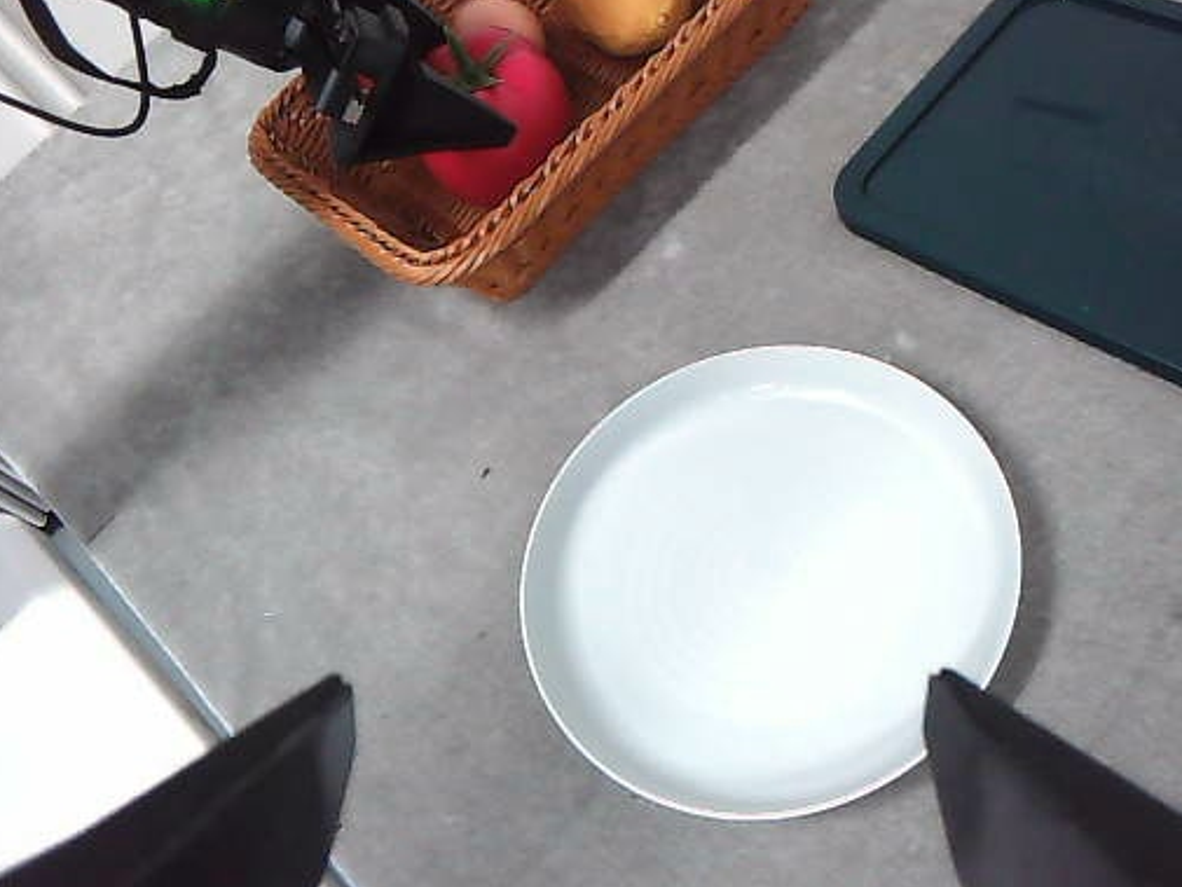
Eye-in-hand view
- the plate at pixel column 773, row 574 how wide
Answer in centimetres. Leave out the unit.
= 18.2
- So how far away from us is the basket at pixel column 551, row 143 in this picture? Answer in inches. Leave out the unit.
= 19.3
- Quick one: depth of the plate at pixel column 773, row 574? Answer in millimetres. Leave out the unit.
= 395
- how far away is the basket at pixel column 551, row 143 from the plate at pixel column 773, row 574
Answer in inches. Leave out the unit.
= 9.1
